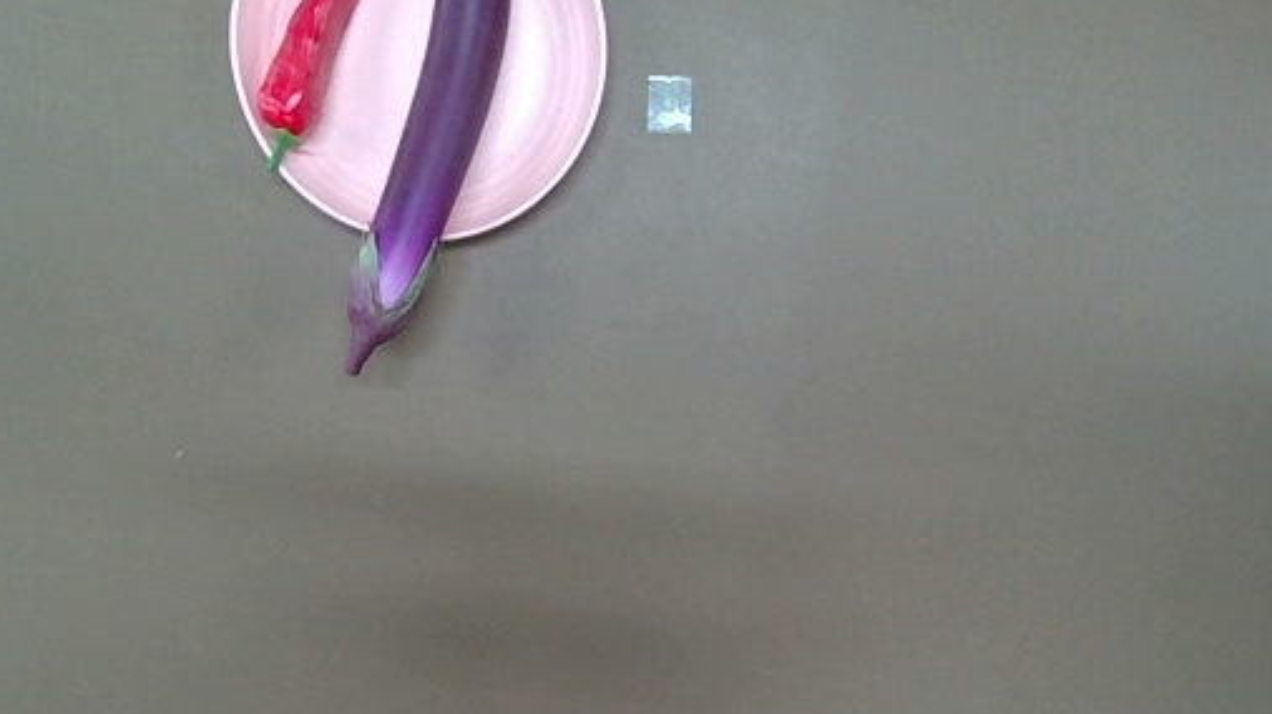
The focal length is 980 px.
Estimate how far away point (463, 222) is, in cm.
53.9
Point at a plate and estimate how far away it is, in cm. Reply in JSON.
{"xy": [554, 66], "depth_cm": 53.2}
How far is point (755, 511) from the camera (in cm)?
58.8
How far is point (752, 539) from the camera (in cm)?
59.1
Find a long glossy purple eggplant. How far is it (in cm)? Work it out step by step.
Pixel: (466, 49)
Edges: (402, 131), (473, 151)
Apparent span = √((473 − 402)² + (151 − 131)²) = 74 px
True span ≈ 3.7 cm
Distance = focal length × true span / apparent span = 980 × 3.7 / 74 = 49.0 cm
